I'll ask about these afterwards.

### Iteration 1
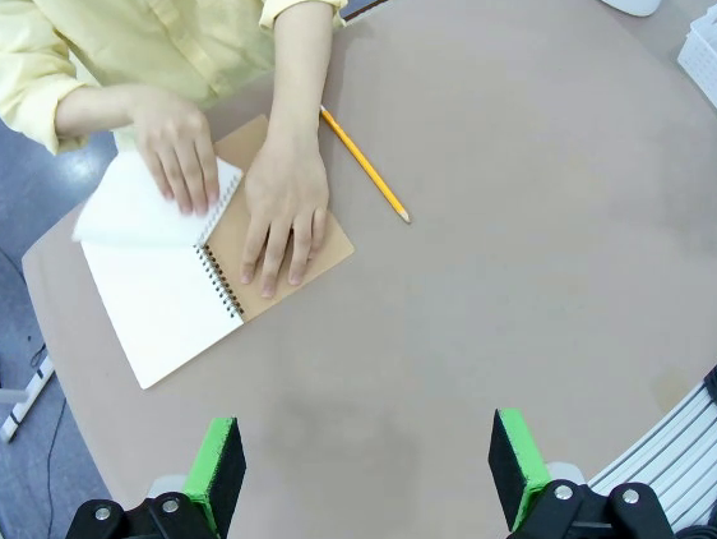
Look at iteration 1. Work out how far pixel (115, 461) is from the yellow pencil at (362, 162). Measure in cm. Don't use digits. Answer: forty-five centimetres

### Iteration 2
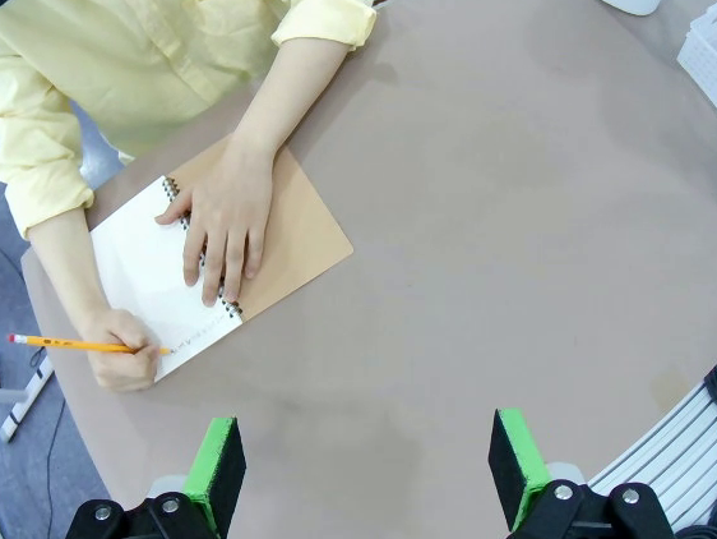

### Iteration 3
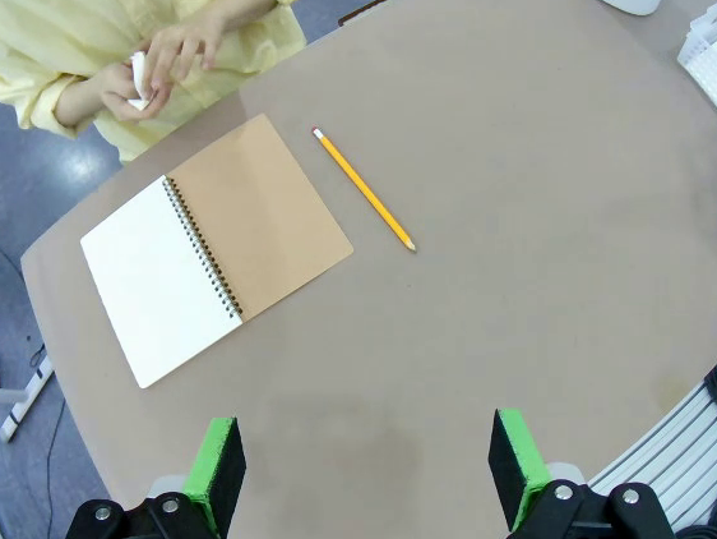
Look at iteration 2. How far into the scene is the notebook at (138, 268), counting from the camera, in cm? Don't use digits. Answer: fifty centimetres
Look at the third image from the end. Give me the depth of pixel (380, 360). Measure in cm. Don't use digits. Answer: forty-five centimetres
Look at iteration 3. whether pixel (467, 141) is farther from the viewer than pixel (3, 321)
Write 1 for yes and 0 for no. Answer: 0
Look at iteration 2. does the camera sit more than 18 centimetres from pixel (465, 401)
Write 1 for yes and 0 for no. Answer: 1
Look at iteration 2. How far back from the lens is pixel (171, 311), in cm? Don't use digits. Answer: forty-eight centimetres
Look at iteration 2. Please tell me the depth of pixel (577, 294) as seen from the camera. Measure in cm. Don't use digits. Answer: forty-four centimetres
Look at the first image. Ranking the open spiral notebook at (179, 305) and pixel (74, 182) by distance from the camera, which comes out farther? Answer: pixel (74, 182)
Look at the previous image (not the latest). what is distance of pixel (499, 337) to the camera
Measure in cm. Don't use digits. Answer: forty-four centimetres
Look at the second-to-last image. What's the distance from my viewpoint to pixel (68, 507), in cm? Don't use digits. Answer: one hundred thirty-four centimetres
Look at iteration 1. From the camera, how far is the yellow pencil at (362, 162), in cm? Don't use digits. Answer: forty-nine centimetres
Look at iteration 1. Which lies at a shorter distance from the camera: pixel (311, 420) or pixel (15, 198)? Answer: pixel (311, 420)
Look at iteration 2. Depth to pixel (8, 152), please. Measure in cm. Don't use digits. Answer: forty-three centimetres
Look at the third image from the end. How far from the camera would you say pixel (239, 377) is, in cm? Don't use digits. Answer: forty-six centimetres
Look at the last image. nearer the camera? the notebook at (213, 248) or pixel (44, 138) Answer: the notebook at (213, 248)
